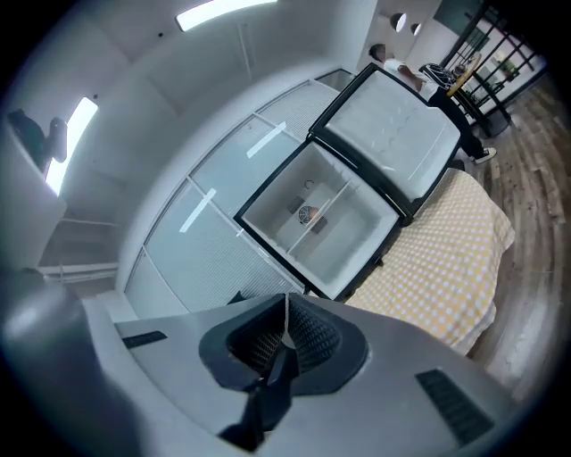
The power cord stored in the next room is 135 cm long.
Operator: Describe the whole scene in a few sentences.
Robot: A wide, tilted fisheye view shows an open box-like appliance with a white interior and dark trim, next to a yellow and white checkered cloth. Bright strip lights hang overhead, and a person is in the background near a wood-look floor. Part of the gripper appears at the bottom of the view.
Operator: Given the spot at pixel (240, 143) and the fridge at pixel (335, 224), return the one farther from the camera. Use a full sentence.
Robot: Of the spot at pixel (240, 143) and the fridge at pixel (335, 224), the one sitting further away is the spot at pixel (240, 143).
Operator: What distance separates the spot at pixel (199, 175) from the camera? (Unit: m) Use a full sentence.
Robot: The z-distance from the camera to the spot at pixel (199, 175) is 1.30 metres.
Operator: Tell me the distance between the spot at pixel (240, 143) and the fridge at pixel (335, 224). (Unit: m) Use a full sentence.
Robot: The distance separating the spot at pixel (240, 143) and the fridge at pixel (335, 224) is roughly 1.39 metres.
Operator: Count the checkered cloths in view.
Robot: There is one checkered cloth.
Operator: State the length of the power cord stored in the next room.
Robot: 135 cm
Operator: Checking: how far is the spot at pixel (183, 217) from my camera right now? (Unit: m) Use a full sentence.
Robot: Looking through the camera, the spot at pixel (183, 217) is about 1.26 metres away.
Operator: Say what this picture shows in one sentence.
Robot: It shows a fisheye view of a room with an open, white-lined container beside a checkered cloth, with a person in the background.
